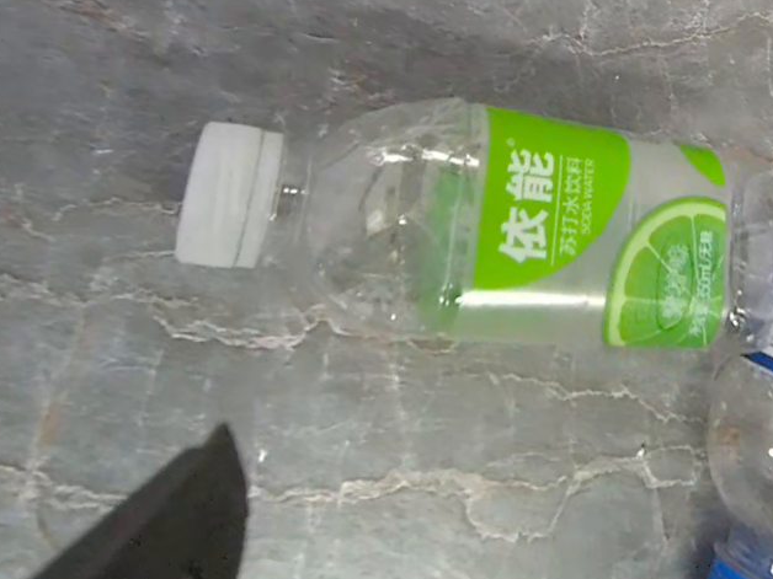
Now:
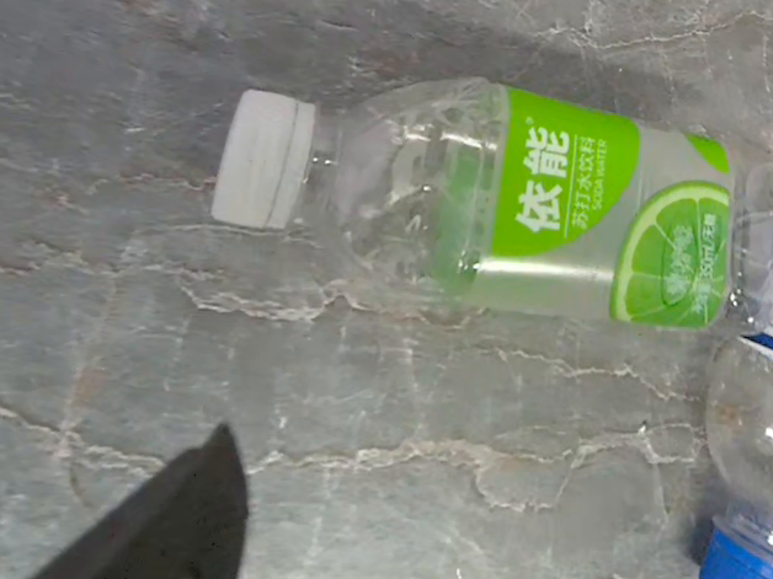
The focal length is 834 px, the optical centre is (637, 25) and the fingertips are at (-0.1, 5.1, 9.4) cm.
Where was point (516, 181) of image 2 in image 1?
[499, 208]
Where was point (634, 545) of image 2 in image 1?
[632, 573]
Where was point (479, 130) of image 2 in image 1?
[460, 152]
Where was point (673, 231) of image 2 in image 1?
[668, 252]
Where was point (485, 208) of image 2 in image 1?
[469, 229]
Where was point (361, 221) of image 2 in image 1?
[334, 259]
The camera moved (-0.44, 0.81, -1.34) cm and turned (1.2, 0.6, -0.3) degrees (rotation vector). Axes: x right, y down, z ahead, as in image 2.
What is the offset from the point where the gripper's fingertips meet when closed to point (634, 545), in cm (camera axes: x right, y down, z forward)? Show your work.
In image 1: (632, 573)
Lens distortion: small
Without the rotation = (632, 573) rotated by (-1.2, -0.6, 0.3) degrees = (620, 598)
Shift in y = 598 − 545 = 53 px
Pixels from centre = 598 − 25 = 573 px
Depth = (focal length × move down − pixels from centre × move ahead) / shift = (834 × 0.81 − 573 × (-1.34)) / 53 = (675.54 − (-767.82)) / 53 = 1443.36 / 53 = 27.2 cm
Right of the camera ≈ -0.1 cm
Down from the camera ≈ 15.9 cm
Offset = (right, down, depth) − fingertips = (-0.1, 15.9, 27.2) − (-0.1, 5.1, 9.4) = (0.0, 10.8, 17.8) cm
Between the fingers? no
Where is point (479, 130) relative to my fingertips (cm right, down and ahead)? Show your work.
In image 1: (460, 152)
Lens distortion: small
Without the rotation = (460, 152) rotated by (-1.2, -0.6, 0.3) degrees = (450, 169)
Shift in y = 169 − 130 = 39 px
Pixels from centre = 169 − 25 = 144 px
Depth = (focal length × move down − pixels from centre × move ahead) / shift = (834 × 0.81 − 144 × (-1.34)) / 39 = (675.54 − (-192.96)) / 39 = 868.5 / 39 = 22.3 cm
Right of the camera = (x − centre x) × depth / focal length = (479 − 637) × 22.3 / 834 = -4.2 cm
Down from the camera = (y − centre y) × depth / focal length = (130 − 25) × 22.3 / 834 = 2.8 cm
Offset = (right, down, depth) − fingertips = (-4.2, 2.8, 22.3) − (-0.1, 5.1, 9.4) = (-4.1, -2.3, 12.9) cm
Between the fingers? no
